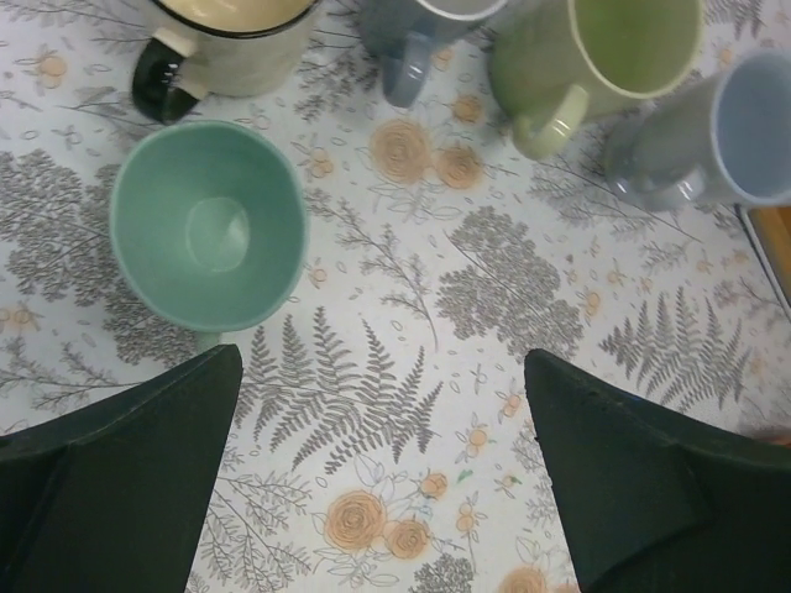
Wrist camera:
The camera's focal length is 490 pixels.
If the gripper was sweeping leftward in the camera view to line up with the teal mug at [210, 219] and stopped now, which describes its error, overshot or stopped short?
stopped short
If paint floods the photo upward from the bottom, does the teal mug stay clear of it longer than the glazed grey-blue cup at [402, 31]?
no
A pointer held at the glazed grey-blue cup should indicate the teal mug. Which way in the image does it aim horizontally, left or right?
left
